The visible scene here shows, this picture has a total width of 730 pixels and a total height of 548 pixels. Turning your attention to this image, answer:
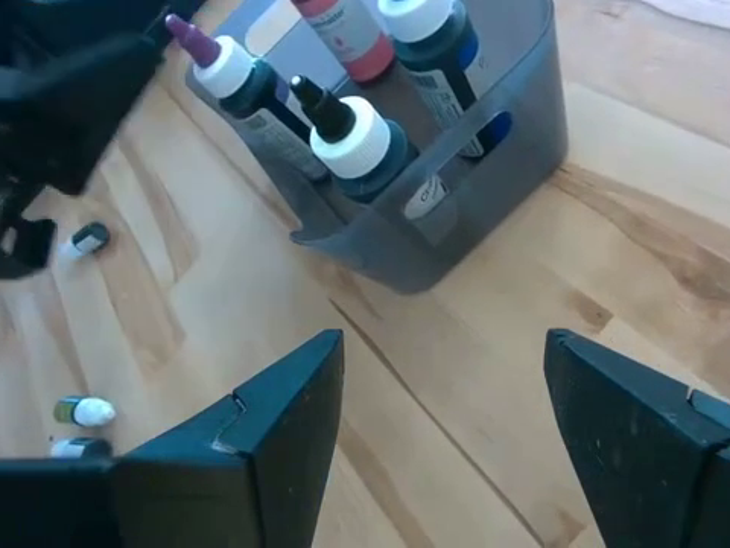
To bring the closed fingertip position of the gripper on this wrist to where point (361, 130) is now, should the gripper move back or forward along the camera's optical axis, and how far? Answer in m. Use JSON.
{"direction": "forward", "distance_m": 0.069}

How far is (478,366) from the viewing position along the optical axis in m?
0.22

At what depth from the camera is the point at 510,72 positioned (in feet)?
0.57

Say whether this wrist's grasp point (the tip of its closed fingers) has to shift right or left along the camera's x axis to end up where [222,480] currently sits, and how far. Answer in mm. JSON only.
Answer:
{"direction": "left", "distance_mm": 35}

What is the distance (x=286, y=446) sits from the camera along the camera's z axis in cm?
6.8

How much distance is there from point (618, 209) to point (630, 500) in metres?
0.17

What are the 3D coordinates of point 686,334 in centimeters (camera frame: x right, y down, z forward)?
(12.6, 2.4, 18.2)

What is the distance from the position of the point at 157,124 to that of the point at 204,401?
29.3cm

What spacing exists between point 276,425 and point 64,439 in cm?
36.9

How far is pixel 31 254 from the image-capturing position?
0.727 feet

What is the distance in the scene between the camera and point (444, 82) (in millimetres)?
205

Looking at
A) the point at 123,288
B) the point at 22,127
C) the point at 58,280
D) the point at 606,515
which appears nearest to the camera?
the point at 606,515

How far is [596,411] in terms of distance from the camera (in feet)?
0.27

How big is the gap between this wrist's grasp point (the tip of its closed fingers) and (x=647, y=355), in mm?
122

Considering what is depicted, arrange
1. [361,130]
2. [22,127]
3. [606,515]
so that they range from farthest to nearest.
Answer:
[22,127] > [361,130] > [606,515]

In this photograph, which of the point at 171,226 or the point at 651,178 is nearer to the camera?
the point at 651,178

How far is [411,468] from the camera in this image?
22.1 centimetres

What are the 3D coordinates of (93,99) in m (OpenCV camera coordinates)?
(-0.113, -0.073, 0.215)

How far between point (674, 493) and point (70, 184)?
0.822 feet

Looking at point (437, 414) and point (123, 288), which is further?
point (123, 288)

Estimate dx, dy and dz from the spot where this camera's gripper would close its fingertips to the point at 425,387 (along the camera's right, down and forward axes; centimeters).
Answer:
(0.8, 3.6, 12.5)

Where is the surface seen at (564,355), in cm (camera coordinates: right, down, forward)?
(3.9, 1.6, 9.4)

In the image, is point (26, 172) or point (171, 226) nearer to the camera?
point (26, 172)

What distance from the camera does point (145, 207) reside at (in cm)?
43.0

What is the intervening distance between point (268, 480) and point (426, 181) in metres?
0.14

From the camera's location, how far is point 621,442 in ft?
0.24

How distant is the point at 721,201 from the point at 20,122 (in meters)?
0.29
